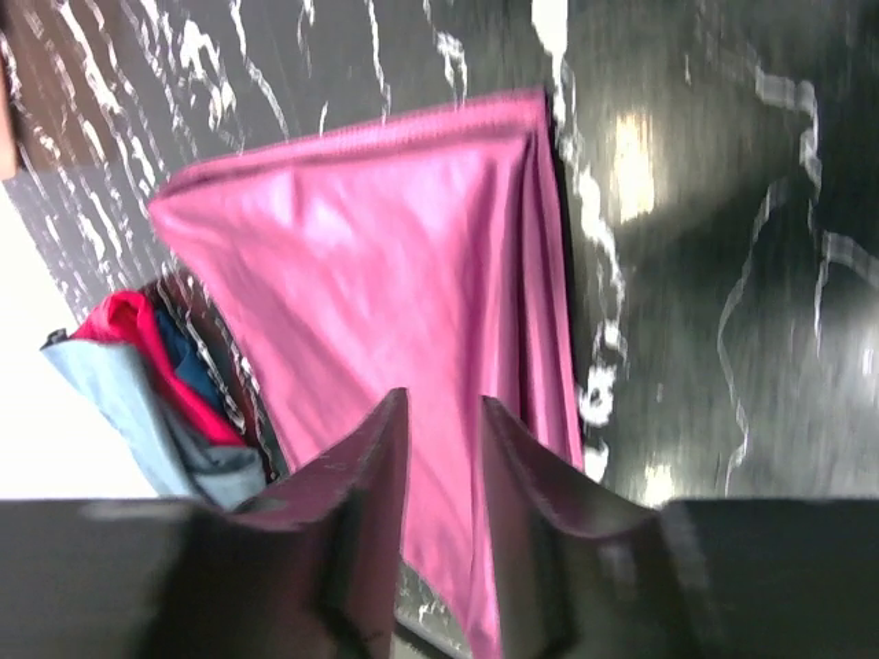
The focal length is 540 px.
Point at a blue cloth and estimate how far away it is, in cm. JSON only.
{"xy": [181, 350], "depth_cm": 43.4}
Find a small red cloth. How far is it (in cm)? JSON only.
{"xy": [124, 319], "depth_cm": 42.6}
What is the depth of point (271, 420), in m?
0.391
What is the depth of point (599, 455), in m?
0.201
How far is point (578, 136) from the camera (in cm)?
15.2
